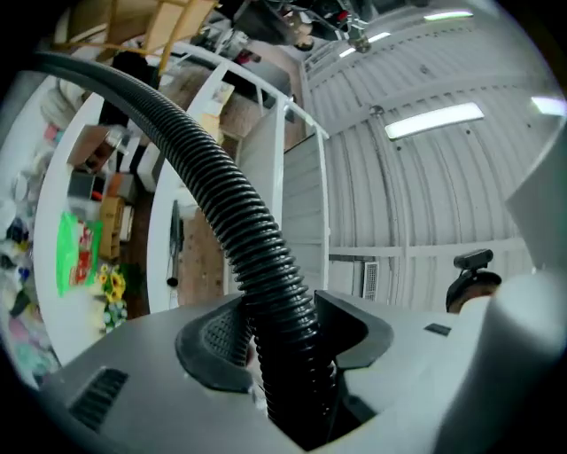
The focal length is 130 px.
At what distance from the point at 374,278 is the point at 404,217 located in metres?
0.795

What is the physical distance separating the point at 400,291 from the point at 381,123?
2.358 m

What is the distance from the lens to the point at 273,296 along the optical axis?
7.6 centimetres

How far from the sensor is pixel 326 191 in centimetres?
96.1

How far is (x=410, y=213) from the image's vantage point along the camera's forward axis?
49.39 inches

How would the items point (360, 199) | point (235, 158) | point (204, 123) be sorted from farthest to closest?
point (360, 199), point (235, 158), point (204, 123)

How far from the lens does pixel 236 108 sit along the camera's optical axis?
47.78 inches

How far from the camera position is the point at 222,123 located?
43.12 inches

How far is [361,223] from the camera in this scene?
171.0 cm

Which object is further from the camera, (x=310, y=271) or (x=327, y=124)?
(x=327, y=124)

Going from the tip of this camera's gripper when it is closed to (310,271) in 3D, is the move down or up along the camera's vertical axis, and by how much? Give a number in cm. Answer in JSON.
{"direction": "down", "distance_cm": 28.6}

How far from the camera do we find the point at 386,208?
1477mm

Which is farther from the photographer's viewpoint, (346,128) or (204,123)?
(346,128)

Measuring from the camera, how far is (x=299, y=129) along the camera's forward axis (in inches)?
79.28

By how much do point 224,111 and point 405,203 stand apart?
2.319 metres

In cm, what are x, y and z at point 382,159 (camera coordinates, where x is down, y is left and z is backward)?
(-94.2, -135.3, -153.9)

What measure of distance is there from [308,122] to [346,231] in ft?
4.858

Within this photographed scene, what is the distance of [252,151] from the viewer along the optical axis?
0.918 meters

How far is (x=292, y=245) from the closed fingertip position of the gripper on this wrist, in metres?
1.035

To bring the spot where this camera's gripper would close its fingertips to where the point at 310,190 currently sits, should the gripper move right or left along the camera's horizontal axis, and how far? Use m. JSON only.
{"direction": "right", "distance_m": 0.190}

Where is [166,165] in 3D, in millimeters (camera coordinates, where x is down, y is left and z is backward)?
(-192, 376, -319)

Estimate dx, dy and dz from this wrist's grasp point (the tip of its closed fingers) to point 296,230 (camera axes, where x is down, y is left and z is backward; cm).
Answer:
(-2.1, -8.1, -101.2)

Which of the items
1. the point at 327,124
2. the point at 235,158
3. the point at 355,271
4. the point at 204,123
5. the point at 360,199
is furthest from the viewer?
the point at 327,124

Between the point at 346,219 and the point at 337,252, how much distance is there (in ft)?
1.723

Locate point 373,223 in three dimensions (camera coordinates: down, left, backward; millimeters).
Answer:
(-42, -1151, -1590)

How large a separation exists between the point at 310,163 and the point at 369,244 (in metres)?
1.287

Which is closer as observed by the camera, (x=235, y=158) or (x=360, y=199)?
(x=235, y=158)
